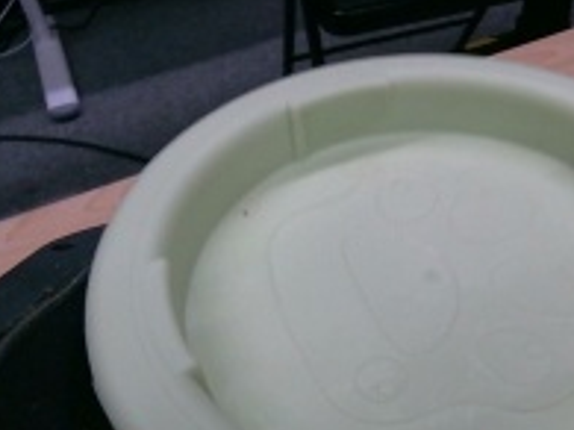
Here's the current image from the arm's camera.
Report the depth value at point 57,195. Use a full sentence.
Seen from the camera, point 57,195 lies at a depth of 1.44 m.
Report the depth value at point 66,78. Use a full sentence.
Seen from the camera, point 66,78 lies at a depth of 1.71 m.
Report the depth value at point 83,172. Use a full sentence.
Seen from the camera, point 83,172 lies at a depth of 1.49 m.
Report the depth value at point 48,48. Use a full sentence.
Seen from the camera, point 48,48 lies at a depth of 1.82 m.
Report the depth value at point 378,86. Use a full sentence.
Seen from the camera, point 378,86 lies at a depth of 0.09 m.
Report the depth value at point 30,122. Use a full sentence.
Seen from the camera, point 30,122 lies at a depth of 1.66 m.
Could you work out the distance between point 48,48 and point 57,195? Use a full sentence.
Point 48,48 and point 57,195 sit about 0.57 m from each other.
